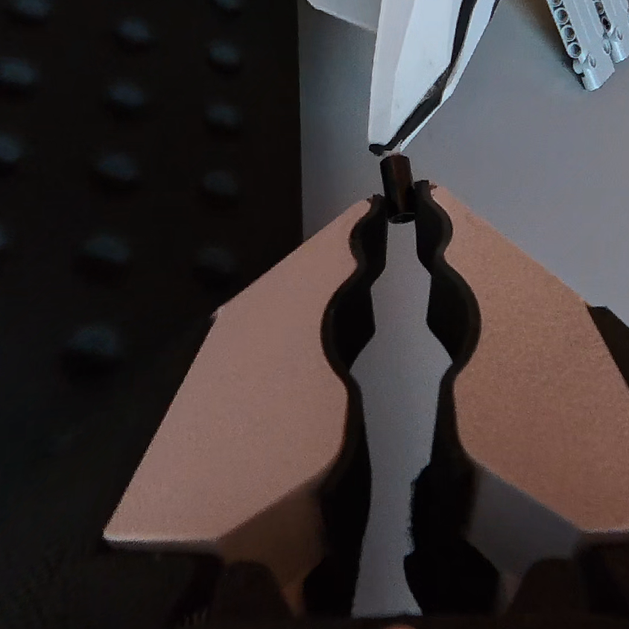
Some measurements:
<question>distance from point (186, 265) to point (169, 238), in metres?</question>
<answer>Straight line: 0.008 m.</answer>
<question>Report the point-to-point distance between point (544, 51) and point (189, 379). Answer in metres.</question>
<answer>Best guess: 0.239 m.</answer>
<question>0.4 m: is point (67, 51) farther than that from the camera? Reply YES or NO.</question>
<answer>NO.</answer>
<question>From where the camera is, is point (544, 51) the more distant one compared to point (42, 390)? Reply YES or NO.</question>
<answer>YES.</answer>
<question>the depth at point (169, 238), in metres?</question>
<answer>Point (169, 238) sits about 0.147 m away.</answer>
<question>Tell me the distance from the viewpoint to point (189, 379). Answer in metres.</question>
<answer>0.089 m or so.</answer>
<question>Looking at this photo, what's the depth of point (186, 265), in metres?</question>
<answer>0.147 m, roughly.</answer>
